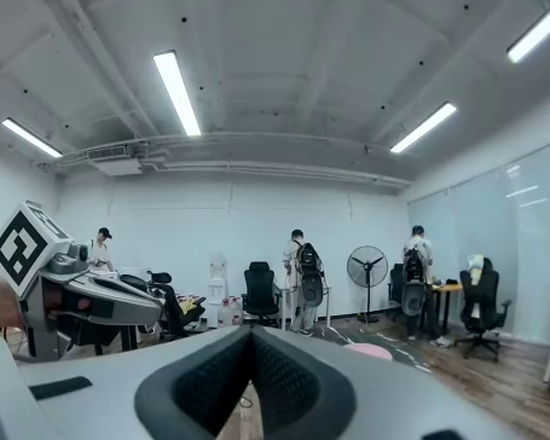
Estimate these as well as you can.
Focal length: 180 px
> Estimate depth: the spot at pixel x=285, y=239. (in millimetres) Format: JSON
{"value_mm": 3232}
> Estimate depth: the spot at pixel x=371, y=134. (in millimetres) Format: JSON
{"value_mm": 3372}
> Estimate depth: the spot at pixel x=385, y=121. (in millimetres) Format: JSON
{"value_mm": 2935}
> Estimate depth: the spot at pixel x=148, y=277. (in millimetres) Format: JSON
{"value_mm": 1728}
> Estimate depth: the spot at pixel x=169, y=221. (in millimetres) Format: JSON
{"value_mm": 2972}
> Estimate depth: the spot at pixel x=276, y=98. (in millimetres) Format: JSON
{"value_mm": 2747}
